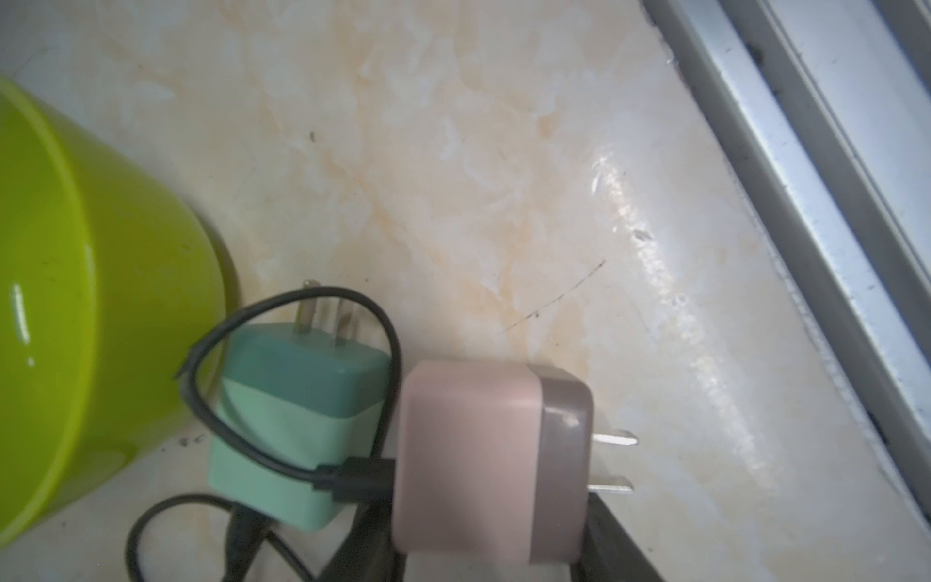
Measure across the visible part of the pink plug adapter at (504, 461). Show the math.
Physical span ≈ 4.2 cm
Edges: (397, 455), (588, 467)
Span in pixels = √((588 − 397)² + (467 − 455)²) = 191 px
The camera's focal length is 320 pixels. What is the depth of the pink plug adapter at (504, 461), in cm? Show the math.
Distance = focal length × physical span ÷ span in pixels = 320 × 4.2 ÷ 191 = 7.0 cm
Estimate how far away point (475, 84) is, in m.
0.10
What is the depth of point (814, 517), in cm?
8.9
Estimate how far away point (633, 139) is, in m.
0.10
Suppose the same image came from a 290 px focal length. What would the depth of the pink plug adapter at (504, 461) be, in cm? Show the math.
Distance = focal length × physical span ÷ span in pixels = 290 × 4.2 ÷ 191 = 6.4 cm
